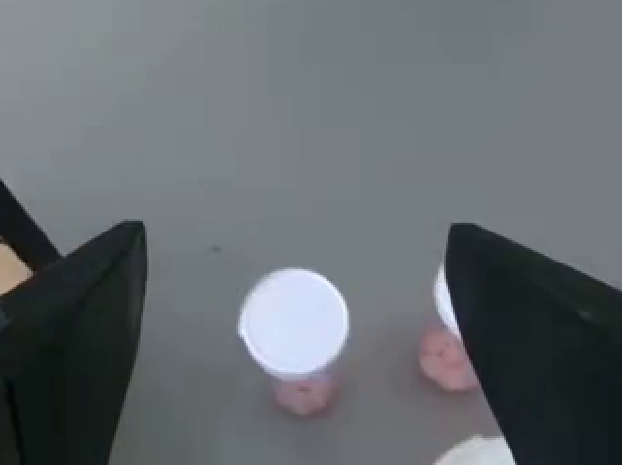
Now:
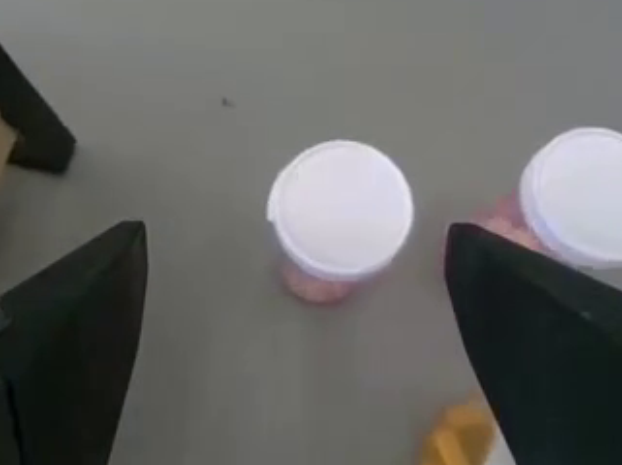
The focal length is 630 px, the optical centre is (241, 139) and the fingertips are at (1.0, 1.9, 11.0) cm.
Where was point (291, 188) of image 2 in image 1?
[252, 308]
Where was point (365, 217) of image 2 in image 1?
[312, 326]
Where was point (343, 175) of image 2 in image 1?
[294, 296]
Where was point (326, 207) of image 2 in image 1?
[281, 321]
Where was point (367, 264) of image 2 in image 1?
[319, 363]
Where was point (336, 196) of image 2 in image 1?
[288, 312]
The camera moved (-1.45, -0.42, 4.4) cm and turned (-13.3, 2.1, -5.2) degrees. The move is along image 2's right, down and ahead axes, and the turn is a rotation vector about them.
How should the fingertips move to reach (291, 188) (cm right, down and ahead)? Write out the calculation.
In image 1: (252, 308)
Lens distortion: small
With the camera's turn undone = (252, 308) rotated by (13.3, -2.1, 5.2) degrees = (221, 157)
Disparity in x = 221 − 291 = -70 px
Pixels from centre = 221 − 241 = -20 px
Depth = (focal length × move right − pixels from centre × move ahead) / disparity = (630 × (-1.45) − (-20) × 4.4) / (-70) = (-913.5 − (-88)) / (-70) = -825.5 / (-70) = 11.8 cm
Right of the camera = (x − centre x) × depth / focal length = (291 − 241) × 11.8 / 630 = 0.9 cm
Down from the camera = (y − centre y) × depth / focal length = (188 − 139) × 11.8 / 630 = 0.9 cm
Offset = (right, down, depth) − fingertips = (0.9, 0.9, 11.8) − (1.0, 1.9, 11.0) = (-0.1, -1.0, 0.8) cm
Between the fingers? maybe
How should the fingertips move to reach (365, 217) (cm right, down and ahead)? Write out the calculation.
In image 1: (312, 326)
Lens distortion: small
With the camera's turn undone = (312, 326) rotated by (13.3, -2.1, 5.2) degrees = (276, 179)
Disparity in x = 276 − 365 = -89 px
Pixels from centre = 276 − 241 = 35 px
Depth = (focal length × move right − pixels from centre × move ahead) / disparity = (630 × (-1.45) − 35 × 4.4) / (-89) = (-913.5 − 154) / (-89) = -1067.5 / (-89) = 12.0 cm
Right of the camera = (x − centre x) × depth / focal length = (365 − 241) × 12.0 / 630 = 2.4 cm
Down from the camera = (y − centre y) × depth / focal length = (217 − 139) × 12.0 / 630 = 1.5 cm
Offset = (right, down, depth) − fingertips = (2.4, 1.5, 12.0) − (1.0, 1.9, 11.0) = (1.4, -0.4, 1.0) cm
Between the fingers? maybe
